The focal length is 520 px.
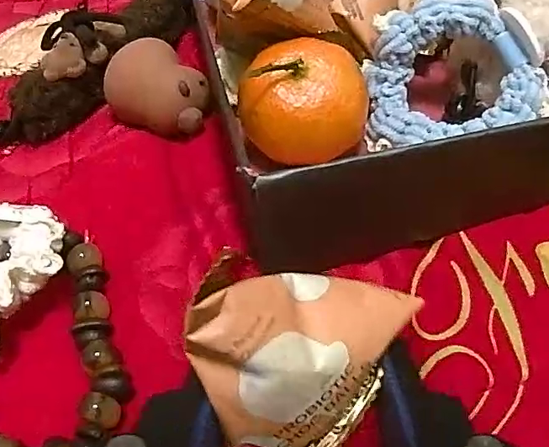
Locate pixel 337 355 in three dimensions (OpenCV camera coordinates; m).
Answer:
(0.011, 0.024, 0.091)

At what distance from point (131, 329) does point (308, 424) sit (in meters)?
0.061

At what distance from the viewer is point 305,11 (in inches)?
6.00

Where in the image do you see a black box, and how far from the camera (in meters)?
(385, 194), 0.126 meters

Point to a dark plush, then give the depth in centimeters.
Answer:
(82,68), 19.2 centimeters

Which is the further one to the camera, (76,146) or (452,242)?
(76,146)

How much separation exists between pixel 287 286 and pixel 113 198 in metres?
0.095

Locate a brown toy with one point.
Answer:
(154, 85)

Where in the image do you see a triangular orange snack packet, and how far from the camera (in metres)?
[292,363], 0.088 metres

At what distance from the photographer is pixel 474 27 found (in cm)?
14.5

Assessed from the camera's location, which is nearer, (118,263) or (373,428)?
(373,428)

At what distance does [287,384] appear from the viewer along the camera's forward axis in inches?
3.45

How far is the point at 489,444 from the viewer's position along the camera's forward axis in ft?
0.238

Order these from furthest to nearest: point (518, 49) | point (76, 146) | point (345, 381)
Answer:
point (76, 146) → point (518, 49) → point (345, 381)

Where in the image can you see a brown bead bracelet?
[82, 380]

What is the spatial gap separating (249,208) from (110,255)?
52 mm

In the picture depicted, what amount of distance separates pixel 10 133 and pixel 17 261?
0.095 m

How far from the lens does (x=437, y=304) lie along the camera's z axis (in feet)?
0.434

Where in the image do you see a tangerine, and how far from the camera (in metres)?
[303,99], 0.141 metres

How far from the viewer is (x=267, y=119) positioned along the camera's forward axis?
0.144m

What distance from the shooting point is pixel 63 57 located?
0.191 meters

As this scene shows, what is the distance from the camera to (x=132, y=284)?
14.2 centimetres

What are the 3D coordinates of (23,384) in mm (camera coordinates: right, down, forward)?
(-67, 43, 121)
